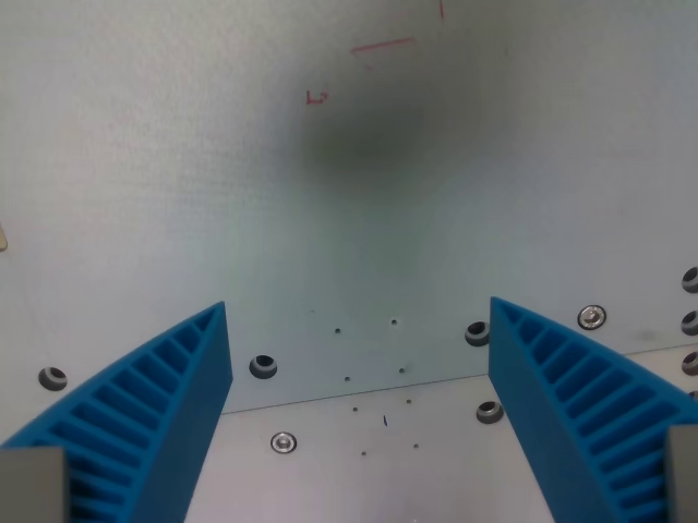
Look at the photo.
1. Point <117, 15> closer than point <255, 258>? Return a boolean.
True
2. Please tell me the depth of point <482, 74> as seen from the camera. In cm, please. Digits only.
35.9
3. Tell me: point <670, 335> or point <572, 59>, which is nearer the camera?
point <572, 59>
4. Does the camera see point <363, 49> at a greater distance than point <235, 469>? Return a boolean.
False
5. What's the straight distance from point <363, 49> over to point <235, 469> in cm? Digits only.
29.8
